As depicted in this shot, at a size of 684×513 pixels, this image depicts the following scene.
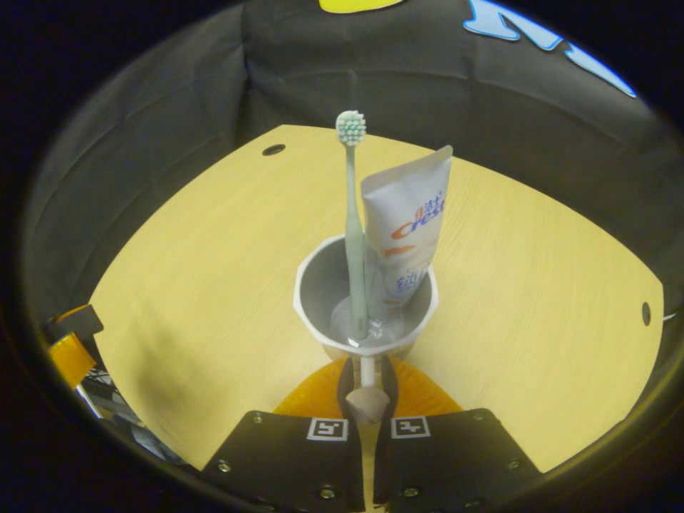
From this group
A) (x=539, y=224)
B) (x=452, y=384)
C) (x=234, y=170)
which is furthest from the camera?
(x=234, y=170)

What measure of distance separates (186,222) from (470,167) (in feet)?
1.792

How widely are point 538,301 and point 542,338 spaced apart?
50 millimetres

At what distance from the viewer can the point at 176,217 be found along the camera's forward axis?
0.431 meters

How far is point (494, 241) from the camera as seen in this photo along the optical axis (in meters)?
0.247

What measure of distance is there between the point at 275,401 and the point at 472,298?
226mm

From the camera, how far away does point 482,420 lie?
5.2cm

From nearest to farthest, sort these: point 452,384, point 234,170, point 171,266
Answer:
point 452,384, point 171,266, point 234,170

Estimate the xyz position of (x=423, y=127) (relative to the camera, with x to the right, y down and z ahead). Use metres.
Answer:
(0.175, -0.340, 0.438)

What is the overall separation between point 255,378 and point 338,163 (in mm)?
383

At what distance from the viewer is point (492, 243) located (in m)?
0.246

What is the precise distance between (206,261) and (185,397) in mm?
213

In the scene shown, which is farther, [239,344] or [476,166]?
[476,166]

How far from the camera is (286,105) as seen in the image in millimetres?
671

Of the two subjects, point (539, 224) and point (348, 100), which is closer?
point (539, 224)

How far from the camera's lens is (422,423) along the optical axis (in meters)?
0.058

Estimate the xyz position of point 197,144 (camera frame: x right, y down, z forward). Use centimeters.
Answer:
(-56.2, -50.3, 68.2)

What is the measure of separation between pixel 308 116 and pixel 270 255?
650mm

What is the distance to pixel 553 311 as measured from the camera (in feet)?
0.583

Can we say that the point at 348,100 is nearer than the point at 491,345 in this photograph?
No

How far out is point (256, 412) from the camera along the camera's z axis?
0.067 m

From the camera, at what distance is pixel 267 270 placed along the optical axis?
0.264 meters

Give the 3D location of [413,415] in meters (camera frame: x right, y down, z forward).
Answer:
(0.027, 0.070, 0.069)
